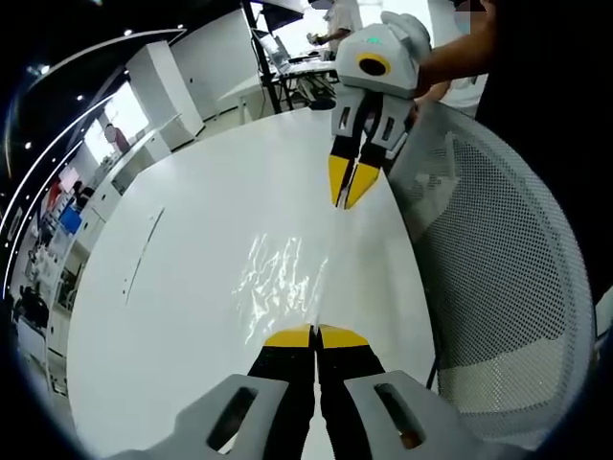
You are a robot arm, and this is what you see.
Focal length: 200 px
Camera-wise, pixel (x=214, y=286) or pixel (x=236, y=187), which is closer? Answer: pixel (x=214, y=286)
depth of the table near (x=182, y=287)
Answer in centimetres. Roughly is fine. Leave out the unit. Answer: 30
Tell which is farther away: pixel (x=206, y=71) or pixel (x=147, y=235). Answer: pixel (x=206, y=71)
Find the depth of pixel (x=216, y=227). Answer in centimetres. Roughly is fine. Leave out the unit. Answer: 37
